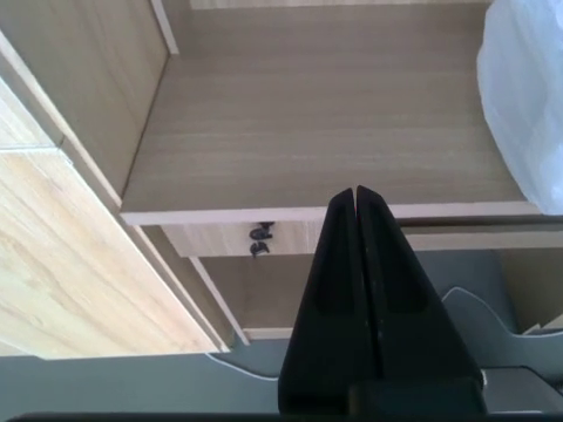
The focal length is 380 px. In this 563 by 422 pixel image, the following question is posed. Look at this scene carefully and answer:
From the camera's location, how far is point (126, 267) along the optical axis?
25.54 inches

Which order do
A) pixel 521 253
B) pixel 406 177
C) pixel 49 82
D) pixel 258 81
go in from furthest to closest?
1. pixel 521 253
2. pixel 258 81
3. pixel 406 177
4. pixel 49 82

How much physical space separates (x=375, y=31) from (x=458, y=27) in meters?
0.16

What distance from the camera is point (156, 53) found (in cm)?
65.2

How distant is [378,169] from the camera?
0.52m

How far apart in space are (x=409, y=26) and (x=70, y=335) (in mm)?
1035

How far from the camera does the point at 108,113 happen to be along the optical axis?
0.51m

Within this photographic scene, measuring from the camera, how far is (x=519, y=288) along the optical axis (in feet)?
3.51

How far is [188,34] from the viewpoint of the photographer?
73.3 cm

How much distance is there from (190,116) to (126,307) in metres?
0.43

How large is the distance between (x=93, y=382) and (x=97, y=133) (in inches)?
36.43

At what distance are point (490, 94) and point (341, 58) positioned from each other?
0.854 feet

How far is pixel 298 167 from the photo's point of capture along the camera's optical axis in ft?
1.75

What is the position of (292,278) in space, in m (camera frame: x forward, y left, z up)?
(1.131, -0.032, -0.197)

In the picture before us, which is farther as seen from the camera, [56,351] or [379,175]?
[56,351]

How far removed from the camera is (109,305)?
0.79m

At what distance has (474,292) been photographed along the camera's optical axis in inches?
45.72

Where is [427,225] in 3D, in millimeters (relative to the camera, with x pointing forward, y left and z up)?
(587, -226, -23)

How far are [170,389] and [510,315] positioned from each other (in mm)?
1010

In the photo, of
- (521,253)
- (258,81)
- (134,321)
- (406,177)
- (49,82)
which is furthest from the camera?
(521,253)

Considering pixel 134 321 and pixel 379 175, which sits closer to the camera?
pixel 379 175

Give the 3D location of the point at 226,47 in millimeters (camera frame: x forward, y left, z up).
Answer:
(704, 96, 289)
